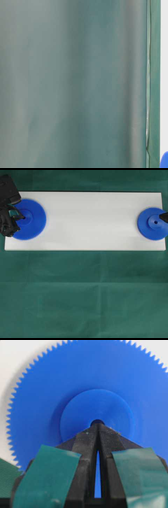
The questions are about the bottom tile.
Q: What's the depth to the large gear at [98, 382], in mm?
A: 188 millimetres.
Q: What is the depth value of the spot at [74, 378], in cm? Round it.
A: 19 centimetres.
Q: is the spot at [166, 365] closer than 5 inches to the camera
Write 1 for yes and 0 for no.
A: 0
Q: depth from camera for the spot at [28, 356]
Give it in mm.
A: 200 millimetres.
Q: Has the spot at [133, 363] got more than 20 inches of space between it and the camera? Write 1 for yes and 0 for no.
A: 0
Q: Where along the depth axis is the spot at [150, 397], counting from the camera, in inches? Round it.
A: 7 inches.
